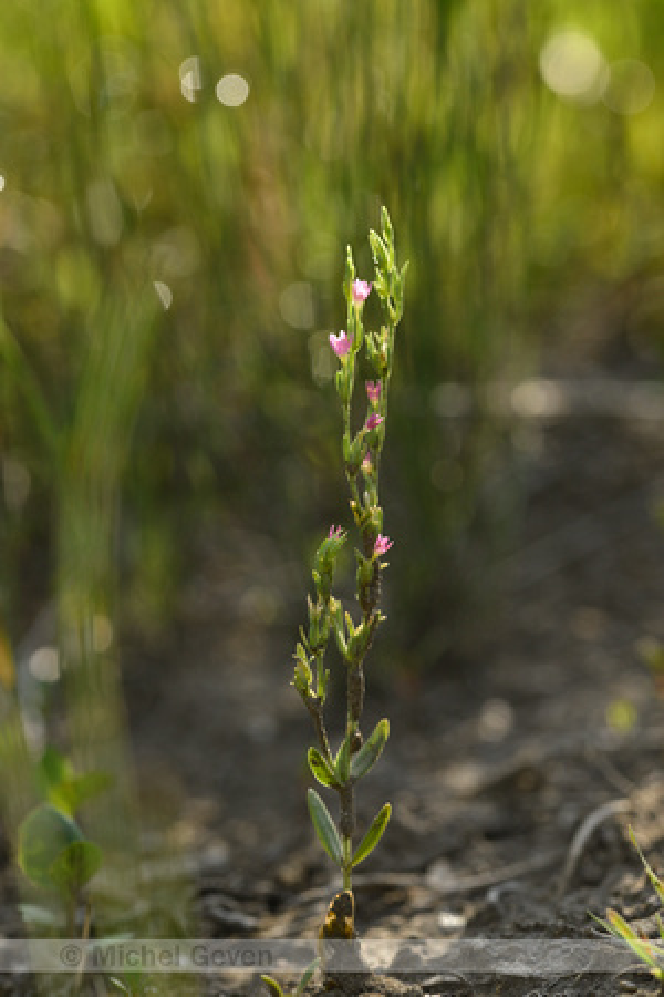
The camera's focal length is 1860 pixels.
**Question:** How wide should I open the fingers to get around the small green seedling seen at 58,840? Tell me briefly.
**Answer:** Looks like 1.8 cm.

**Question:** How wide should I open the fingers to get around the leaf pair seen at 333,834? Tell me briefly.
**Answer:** Looks like 1.5 cm.

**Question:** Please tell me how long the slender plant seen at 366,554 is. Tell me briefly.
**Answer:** Roughly 12.7 cm at its longest.

